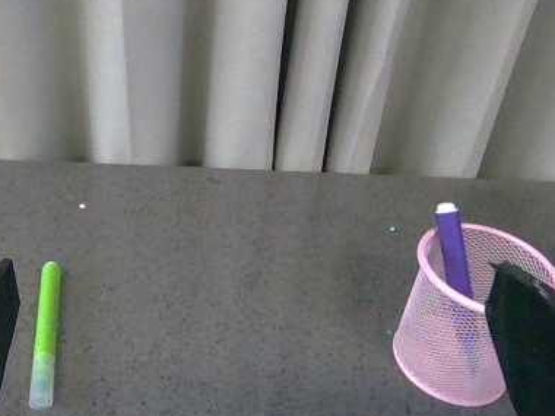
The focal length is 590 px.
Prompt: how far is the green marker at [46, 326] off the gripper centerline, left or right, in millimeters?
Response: 119 to the left

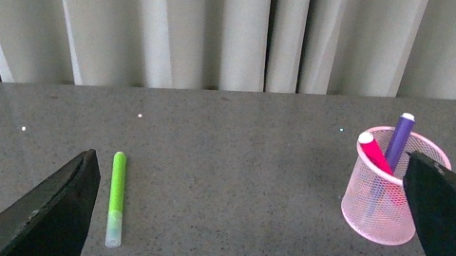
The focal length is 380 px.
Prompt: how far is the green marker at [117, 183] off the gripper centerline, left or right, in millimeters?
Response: 122 to the left

